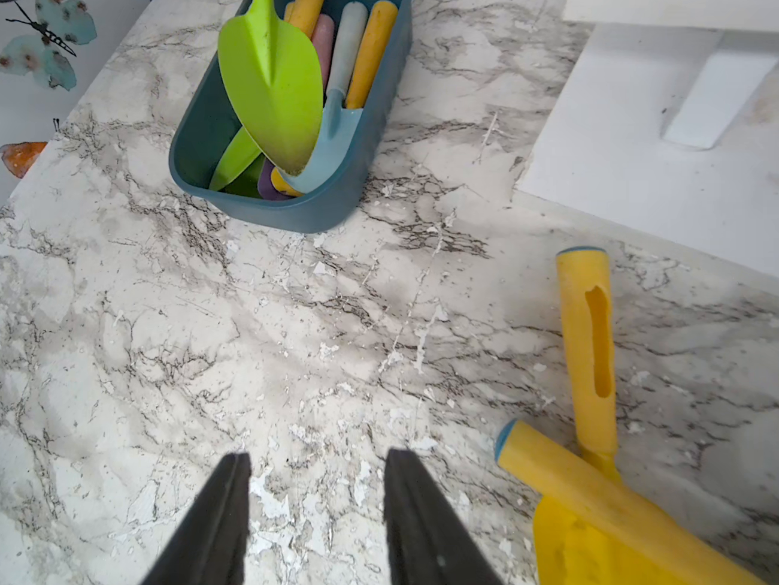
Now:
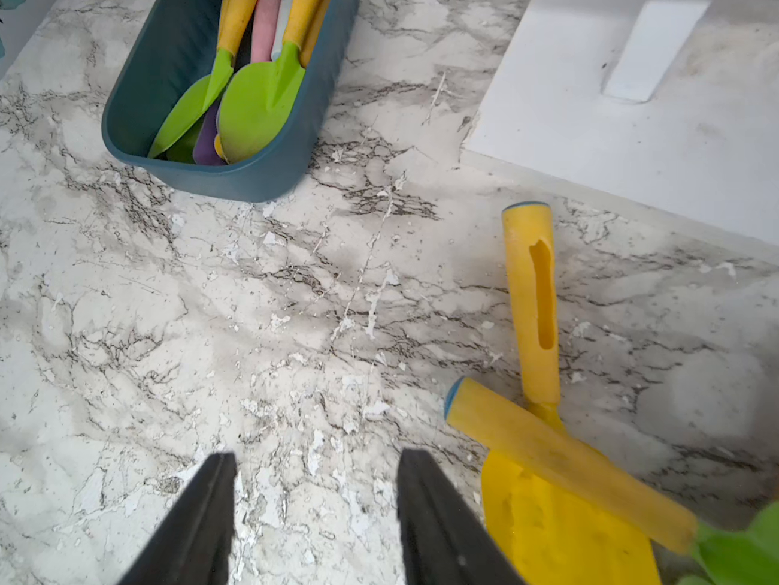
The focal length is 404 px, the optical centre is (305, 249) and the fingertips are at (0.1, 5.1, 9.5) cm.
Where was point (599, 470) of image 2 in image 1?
[659, 528]
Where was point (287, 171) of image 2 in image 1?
[339, 205]
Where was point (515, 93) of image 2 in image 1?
[571, 136]
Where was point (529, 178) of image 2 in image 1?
[583, 221]
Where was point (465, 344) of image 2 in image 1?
[516, 385]
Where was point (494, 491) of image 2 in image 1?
[546, 539]
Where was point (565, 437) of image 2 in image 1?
[622, 489]
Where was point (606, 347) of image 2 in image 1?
[666, 398]
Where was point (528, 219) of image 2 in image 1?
[584, 265]
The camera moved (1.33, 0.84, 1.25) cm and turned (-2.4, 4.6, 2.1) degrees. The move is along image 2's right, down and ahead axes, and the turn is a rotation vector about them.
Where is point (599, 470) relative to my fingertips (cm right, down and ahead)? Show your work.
Match in image 1: (659, 528)
Lens distortion: small
Corrected for the turn = (659, 528) rotated by (2.4, -4.6, -2.1) degrees = (606, 476)
Parallax in x = 606 − 599 = 7 px, too small to triangulate
Depth by eye ≈ 17.9 cm
Right of the camera ≈ 13.1 cm
Down from the camera ≈ 9.2 cm
From the fingertips = (right, down, depth) − fingertips = (13.1, 9.2, 17.9) − (0.1, 5.1, 9.5) = (13.0, 4.1, 8.4) cm
Would the fingertips close on that exact spot? no
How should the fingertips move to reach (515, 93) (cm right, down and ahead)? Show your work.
Match in image 1: (571, 136)
Lens distortion: small, but non-square pixels can throw off triangulation
Depth by eye ≈ 27.0 cm
Right of the camera ≈ 14.1 cm
Down from the camera ≈ -9.8 cm
From the fingertips = (right, down, depth) − fingertips = (14.1, -9.8, 27.0) − (0.1, 5.1, 9.5) = (14.0, -14.9, 17.5) cm
Would the fingertips close on that exact spot? no
